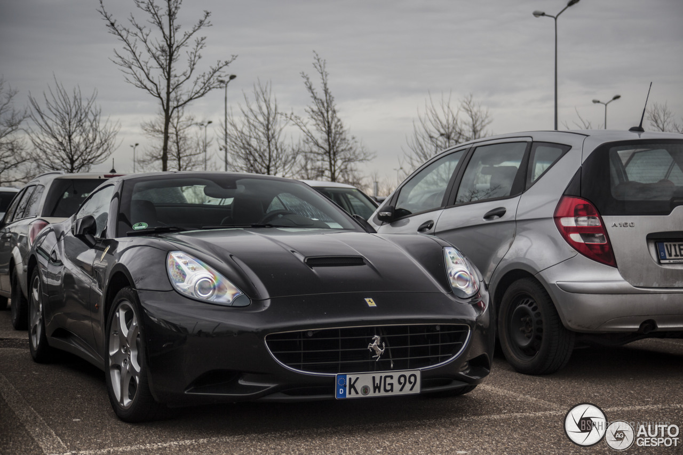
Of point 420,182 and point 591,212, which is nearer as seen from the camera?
point 591,212

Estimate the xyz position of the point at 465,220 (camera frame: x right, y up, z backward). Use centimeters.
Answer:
(94, 5, -580)

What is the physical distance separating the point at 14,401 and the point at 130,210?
1265mm

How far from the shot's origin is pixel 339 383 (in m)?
3.42

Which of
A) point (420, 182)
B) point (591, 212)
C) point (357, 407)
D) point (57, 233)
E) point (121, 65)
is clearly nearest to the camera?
point (357, 407)

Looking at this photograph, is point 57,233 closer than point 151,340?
No

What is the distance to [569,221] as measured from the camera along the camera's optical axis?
4836mm

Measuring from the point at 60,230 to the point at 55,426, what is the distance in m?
2.32

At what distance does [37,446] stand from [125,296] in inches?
32.1

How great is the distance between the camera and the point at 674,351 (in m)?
6.25

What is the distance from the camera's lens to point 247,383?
3.40 m

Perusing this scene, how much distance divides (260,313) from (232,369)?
275mm

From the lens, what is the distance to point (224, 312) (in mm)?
3436

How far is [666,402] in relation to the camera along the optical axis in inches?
167

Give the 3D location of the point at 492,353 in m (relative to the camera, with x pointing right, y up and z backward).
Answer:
(0.78, -0.65, -3.94)

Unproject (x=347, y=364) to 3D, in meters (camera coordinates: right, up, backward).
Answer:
(0.03, -0.62, -3.48)

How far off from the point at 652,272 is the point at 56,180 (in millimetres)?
5929

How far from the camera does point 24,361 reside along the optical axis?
565 cm

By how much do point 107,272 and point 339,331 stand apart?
148 cm

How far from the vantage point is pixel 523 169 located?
5.46 metres

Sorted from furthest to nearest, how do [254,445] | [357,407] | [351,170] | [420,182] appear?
[351,170]
[420,182]
[357,407]
[254,445]

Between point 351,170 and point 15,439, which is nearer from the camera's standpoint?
point 15,439

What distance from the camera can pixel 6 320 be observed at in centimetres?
832
